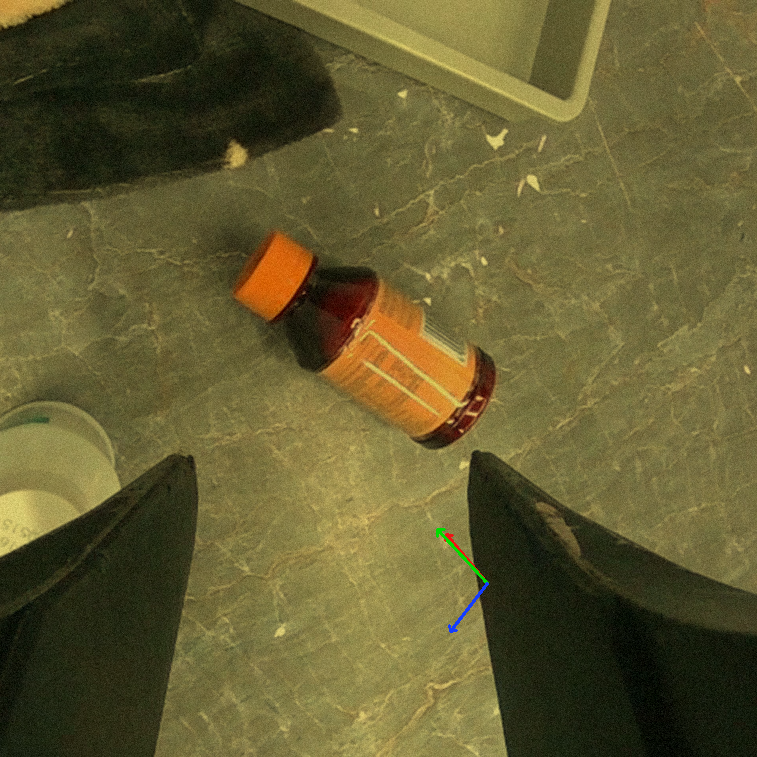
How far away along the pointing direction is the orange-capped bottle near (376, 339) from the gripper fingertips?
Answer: around 8.2 cm
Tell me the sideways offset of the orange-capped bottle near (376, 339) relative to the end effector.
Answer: right by 1.6 cm
